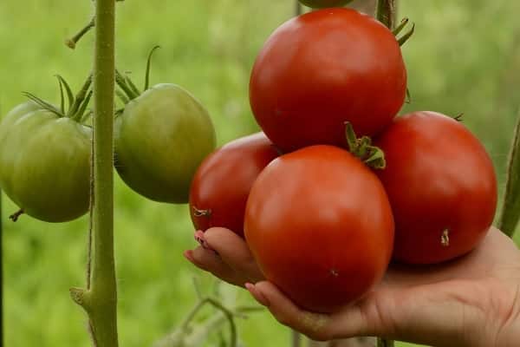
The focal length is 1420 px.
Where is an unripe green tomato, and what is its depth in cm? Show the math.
Location: (162, 142)
Edges: (151, 199), (173, 84)
Apparent size = sqrt((173 - 151)^2 + (199 - 84)^2) = 117 px
Real size ≈ 6.7 cm
Depth = focal length * real size / apparent size = 1420 * 6.7 / 117 = 81.3 cm
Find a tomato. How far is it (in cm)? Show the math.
Location: (319, 226)
Edges: (298, 150), (341, 304)
Apparent size = sqrt((341 - 298)^2 + (304 - 150)^2) = 160 px
Real size ≈ 8.1 cm
Depth = focal length * real size / apparent size = 1420 * 8.1 / 160 = 71.9 cm
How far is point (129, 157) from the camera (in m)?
0.813
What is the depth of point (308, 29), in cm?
76.6
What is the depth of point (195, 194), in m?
0.799
